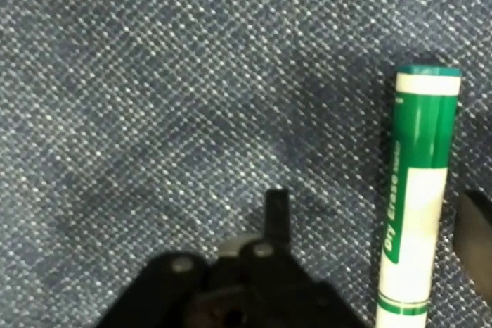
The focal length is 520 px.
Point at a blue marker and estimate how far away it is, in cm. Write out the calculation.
Location: (417, 189)
Endpoints: (390, 197), (442, 203)
Size in pixels = sqrt((442 - 390)**2 + (203 - 197)**2) = 52 px
Physical size ~ 1.7 cm
Distance from the camera = focal length * physical size / size in pixels = 520 * 1.7 / 52 = 17.0 cm
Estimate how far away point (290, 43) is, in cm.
17.4
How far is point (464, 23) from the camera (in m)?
0.169
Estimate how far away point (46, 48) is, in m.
0.180
